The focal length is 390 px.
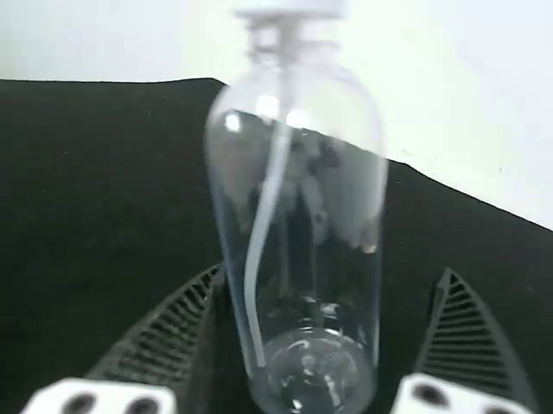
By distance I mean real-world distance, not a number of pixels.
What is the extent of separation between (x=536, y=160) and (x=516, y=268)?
0.131 meters

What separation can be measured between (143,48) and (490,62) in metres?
0.451

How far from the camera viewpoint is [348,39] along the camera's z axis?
1.266ft

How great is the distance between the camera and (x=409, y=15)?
0.348 meters

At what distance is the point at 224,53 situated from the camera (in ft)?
1.573

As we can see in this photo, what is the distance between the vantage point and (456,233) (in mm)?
253

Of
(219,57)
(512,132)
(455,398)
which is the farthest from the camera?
(219,57)

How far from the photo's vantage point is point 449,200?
29.5cm

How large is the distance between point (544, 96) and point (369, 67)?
0.489ft

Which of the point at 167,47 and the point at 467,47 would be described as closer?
the point at 467,47

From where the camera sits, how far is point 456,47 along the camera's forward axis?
0.332 metres

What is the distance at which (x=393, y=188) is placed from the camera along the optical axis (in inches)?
11.50

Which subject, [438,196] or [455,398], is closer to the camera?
[455,398]

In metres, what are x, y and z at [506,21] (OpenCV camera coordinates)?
(0.183, -0.141, 0.305)

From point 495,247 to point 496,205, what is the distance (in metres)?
0.106

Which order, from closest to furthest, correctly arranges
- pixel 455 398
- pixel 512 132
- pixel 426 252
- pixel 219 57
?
pixel 455 398, pixel 426 252, pixel 512 132, pixel 219 57

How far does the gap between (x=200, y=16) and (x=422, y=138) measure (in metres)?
0.308

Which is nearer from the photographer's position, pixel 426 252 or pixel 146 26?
pixel 426 252

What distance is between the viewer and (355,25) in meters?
0.378

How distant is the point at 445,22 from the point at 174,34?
13.39 inches

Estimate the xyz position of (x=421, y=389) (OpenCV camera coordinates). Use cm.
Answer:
(2.9, 3.6, 7.6)

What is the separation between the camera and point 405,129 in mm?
372

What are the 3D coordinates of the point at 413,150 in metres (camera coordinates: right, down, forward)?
(0.134, -0.050, 0.371)
